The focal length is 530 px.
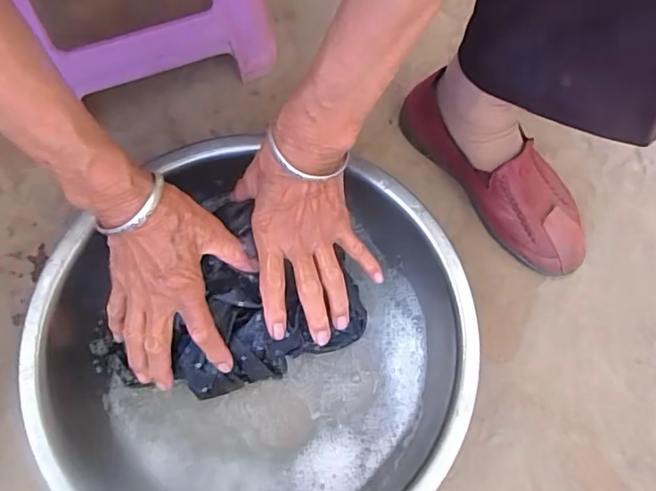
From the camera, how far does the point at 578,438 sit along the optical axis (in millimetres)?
492

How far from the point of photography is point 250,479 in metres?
0.445

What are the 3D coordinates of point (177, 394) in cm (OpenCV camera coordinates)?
(-14.0, 14.0, 49.1)

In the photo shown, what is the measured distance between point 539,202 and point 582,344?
15.0 centimetres

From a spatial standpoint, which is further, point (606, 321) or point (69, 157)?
point (606, 321)

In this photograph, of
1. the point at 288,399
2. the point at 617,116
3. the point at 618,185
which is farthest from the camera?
the point at 618,185

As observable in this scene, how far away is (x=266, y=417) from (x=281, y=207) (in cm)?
19.7

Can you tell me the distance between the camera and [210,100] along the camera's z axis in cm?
62.1

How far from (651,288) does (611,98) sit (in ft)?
0.849

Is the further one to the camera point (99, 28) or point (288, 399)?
point (99, 28)

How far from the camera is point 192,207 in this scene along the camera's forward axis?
1.325 feet

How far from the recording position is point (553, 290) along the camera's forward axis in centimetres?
53.9

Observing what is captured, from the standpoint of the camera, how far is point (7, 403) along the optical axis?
48.7 centimetres

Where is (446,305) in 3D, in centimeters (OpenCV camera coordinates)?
(9.9, 5.0, 43.6)

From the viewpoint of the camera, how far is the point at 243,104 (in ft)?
2.031

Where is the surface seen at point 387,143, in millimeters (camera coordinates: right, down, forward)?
(67, -114, 599)

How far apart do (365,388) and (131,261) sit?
0.754 ft

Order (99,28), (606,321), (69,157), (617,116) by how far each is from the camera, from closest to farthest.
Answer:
(69,157) < (617,116) < (606,321) < (99,28)

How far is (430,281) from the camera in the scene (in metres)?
0.460

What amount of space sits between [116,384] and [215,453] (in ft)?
0.361

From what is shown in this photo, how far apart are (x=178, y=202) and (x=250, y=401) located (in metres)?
0.197

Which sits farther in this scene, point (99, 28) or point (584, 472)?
point (99, 28)

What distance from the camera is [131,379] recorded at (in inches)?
18.46
